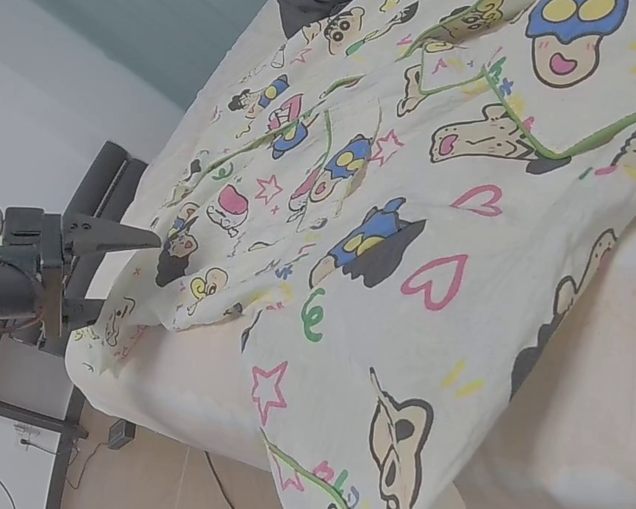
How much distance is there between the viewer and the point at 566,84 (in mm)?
128

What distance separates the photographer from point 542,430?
0.300 ft

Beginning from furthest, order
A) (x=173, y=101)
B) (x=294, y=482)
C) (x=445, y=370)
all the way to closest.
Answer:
1. (x=173, y=101)
2. (x=294, y=482)
3. (x=445, y=370)

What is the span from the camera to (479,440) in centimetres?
7.9

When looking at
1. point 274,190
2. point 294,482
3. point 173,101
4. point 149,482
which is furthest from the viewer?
point 173,101

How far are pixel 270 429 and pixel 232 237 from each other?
17.5 centimetres

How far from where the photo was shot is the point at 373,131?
226 millimetres

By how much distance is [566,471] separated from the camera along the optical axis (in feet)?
0.27

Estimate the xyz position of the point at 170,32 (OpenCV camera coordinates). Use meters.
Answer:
(-0.838, -1.224, 1.993)

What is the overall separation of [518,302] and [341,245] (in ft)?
0.30

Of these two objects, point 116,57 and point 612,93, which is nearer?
point 612,93

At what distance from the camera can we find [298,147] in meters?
0.29

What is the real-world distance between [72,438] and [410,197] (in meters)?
2.49

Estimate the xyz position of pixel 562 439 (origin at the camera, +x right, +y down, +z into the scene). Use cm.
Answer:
(7.0, 5.2, 8.6)

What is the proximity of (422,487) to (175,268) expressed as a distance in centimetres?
29.7

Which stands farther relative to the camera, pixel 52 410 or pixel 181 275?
pixel 52 410

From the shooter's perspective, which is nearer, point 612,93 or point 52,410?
point 612,93

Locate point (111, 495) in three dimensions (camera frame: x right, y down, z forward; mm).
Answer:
(-928, 955, 1352)

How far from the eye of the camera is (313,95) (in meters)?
0.32

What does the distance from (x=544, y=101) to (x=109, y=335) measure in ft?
1.28

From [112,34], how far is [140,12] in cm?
27.5

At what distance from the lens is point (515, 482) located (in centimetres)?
9.5

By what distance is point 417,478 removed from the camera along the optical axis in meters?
0.08
